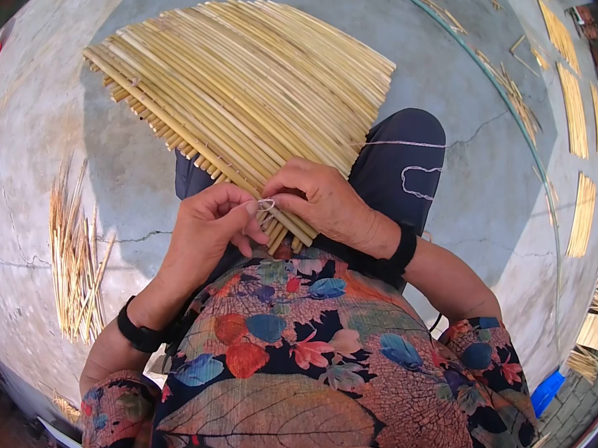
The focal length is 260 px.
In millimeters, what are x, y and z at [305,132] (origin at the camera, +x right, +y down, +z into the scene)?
(12, -134, 361)

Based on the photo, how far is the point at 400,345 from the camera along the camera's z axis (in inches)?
7.55

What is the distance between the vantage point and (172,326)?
9.90 inches

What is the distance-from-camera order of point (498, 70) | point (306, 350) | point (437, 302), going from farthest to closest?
point (498, 70) > point (437, 302) > point (306, 350)

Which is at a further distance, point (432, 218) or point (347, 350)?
point (432, 218)

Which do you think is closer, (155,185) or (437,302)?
(437,302)

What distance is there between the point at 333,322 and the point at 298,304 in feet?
0.133

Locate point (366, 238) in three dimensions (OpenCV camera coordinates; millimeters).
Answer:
(70, 14, 262)

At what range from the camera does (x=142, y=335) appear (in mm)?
213

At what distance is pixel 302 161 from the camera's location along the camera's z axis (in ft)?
0.910

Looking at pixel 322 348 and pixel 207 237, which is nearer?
pixel 322 348

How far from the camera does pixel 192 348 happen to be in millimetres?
194

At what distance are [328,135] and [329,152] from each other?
33 mm

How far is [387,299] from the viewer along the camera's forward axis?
0.257 meters

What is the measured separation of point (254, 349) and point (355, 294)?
4.98 inches

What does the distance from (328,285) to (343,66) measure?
47.1 cm

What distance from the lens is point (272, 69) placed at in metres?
0.360

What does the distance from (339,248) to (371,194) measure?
0.088 metres

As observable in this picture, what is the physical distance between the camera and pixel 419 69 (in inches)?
26.10

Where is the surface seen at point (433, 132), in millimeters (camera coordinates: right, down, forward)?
(196, -129, 316)

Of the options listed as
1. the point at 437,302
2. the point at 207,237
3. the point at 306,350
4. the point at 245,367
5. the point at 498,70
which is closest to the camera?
the point at 245,367

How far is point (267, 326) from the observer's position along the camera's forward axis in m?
0.210

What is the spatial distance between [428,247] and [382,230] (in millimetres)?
63
